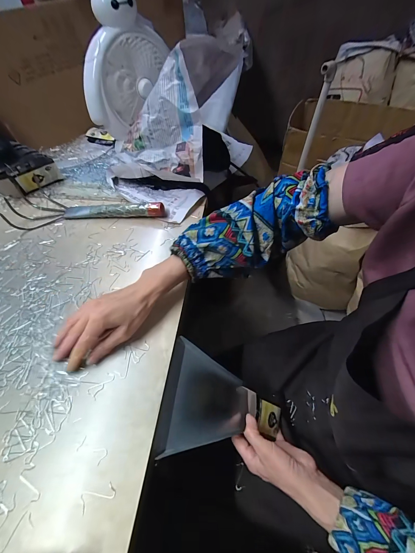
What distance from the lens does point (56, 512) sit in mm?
249

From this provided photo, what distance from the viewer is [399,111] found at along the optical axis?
1.109 m

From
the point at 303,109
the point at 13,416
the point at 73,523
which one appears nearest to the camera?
the point at 73,523

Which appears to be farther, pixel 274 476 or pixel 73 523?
pixel 274 476

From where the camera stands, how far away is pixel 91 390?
1.036ft

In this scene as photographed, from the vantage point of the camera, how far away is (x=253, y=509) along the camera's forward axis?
38.5cm

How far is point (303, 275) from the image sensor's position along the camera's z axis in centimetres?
100.6

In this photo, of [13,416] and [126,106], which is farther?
[126,106]

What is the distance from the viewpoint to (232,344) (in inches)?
44.44

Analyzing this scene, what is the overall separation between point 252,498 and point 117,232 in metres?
0.522

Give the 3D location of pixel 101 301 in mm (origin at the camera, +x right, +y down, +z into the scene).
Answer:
(-143, 34, 327)

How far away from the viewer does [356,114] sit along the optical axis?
44.59 inches

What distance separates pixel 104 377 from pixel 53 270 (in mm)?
226

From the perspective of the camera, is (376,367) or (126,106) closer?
(376,367)

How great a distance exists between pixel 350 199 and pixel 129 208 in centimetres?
38.4

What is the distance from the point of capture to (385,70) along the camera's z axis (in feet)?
3.935

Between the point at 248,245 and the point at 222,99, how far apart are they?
659 millimetres

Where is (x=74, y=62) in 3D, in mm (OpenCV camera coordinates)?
(-344, -555, 627)

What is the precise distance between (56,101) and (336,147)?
98.4cm

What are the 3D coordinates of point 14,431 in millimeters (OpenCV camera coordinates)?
(-234, 188, 294)

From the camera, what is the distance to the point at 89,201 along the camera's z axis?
535mm

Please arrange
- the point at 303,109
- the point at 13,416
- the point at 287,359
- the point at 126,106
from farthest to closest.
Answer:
the point at 303,109 > the point at 126,106 > the point at 287,359 > the point at 13,416

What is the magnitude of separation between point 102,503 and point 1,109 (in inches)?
31.77
